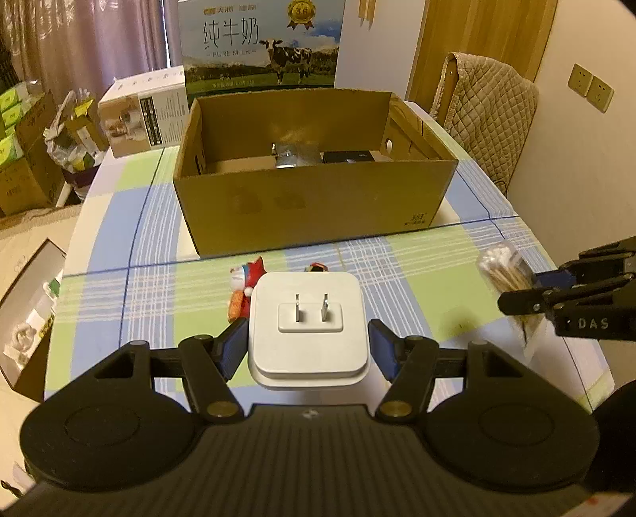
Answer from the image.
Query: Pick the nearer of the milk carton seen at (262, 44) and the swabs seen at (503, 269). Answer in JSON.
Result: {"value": "swabs"}
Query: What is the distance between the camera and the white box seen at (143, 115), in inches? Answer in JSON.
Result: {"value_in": 17.9}
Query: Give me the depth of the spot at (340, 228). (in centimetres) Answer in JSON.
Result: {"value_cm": 38.3}
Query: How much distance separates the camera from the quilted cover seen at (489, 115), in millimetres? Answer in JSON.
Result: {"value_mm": 723}
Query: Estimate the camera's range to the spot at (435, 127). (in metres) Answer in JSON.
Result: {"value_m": 0.651}
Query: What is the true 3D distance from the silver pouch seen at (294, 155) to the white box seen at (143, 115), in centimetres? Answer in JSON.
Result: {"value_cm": 31.6}
